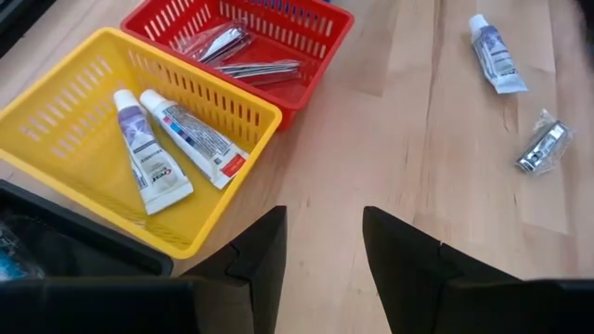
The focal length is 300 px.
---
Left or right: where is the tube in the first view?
Right

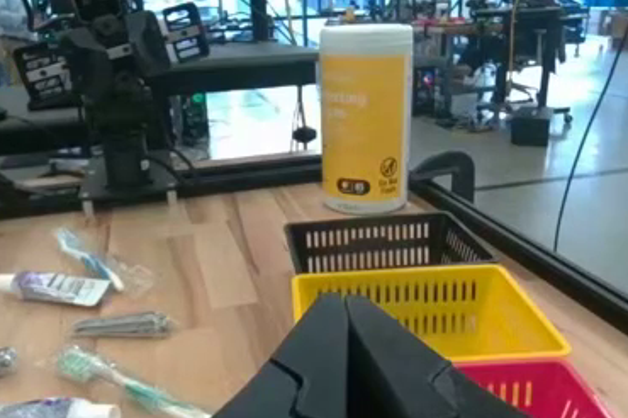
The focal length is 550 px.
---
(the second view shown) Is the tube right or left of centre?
Left

